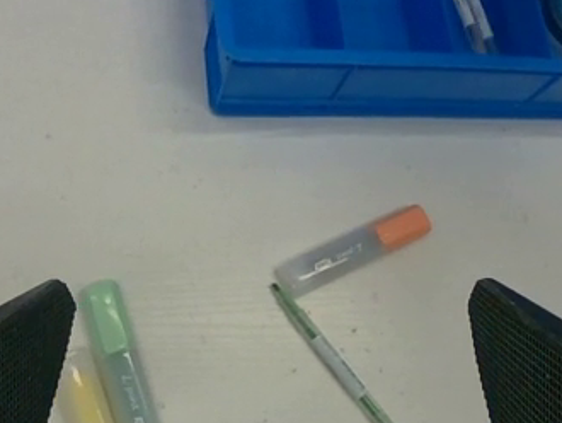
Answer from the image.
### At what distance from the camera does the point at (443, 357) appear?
The point at (443, 357) sits about 46 centimetres away.

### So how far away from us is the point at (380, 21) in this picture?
Roughly 53 centimetres.

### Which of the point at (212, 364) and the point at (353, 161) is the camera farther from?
It's the point at (353, 161).

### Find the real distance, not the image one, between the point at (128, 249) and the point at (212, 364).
Approximately 9 centimetres.

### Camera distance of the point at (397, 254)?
It's roughly 47 centimetres from the lens.

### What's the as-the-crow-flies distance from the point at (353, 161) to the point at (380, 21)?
Close to 13 centimetres.

